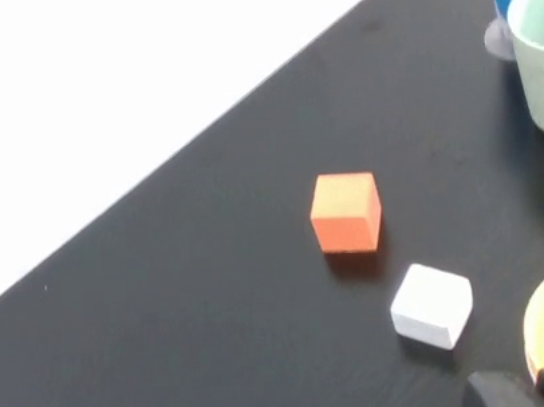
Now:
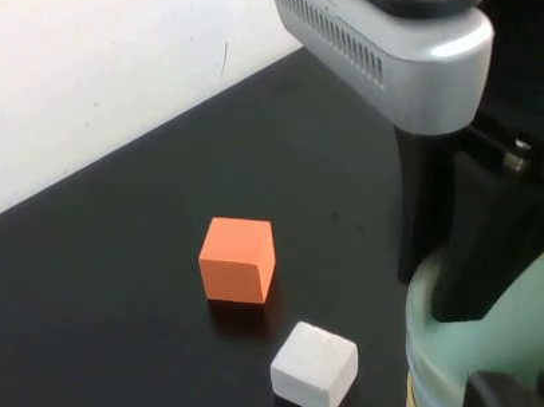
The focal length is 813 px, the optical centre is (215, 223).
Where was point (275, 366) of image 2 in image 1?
[395, 309]
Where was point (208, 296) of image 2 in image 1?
[323, 249]
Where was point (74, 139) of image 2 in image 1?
[177, 118]
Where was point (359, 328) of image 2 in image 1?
[470, 261]
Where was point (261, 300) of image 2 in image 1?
[373, 247]
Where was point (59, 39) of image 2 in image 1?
[151, 29]
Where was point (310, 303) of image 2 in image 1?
[420, 244]
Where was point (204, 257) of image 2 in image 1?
[315, 216]
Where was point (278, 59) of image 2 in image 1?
[357, 5]
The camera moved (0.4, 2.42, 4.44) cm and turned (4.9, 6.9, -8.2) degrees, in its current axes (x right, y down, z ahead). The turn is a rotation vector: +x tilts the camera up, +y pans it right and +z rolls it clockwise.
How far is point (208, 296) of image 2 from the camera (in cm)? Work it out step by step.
In image 1: (323, 249)
Lens distortion: small
Without the rotation = (323, 249) rotated by (-4.9, -6.9, 8.2) degrees = (215, 326)
Parallax in y = 326 - 296 = 30 px
Pixels from centre = 326 - 223 = 103 px
Depth = (focal length * move down - pixels from centre * move ahead) / parallax = (813 * 2.42 - 103 * 4.44) / 30 = (1967.46 - 457.32) / 30 = 1510.14 / 30 = 50.3 cm
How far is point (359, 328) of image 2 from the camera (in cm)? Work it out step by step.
In image 1: (470, 261)
Lens distortion: small
Without the rotation = (470, 261) rotated by (-4.9, -6.9, 8.2) degrees = (355, 357)
Parallax in y = 357 - 328 = 29 px
Pixels from centre = 357 - 223 = 134 px
Depth = (focal length * move down - pixels from centre * move ahead) / parallax = (813 * 2.42 - 134 * 4.44) / 29 = (1967.46 - 594.96) / 29 = 1372.5 / 29 = 47.3 cm
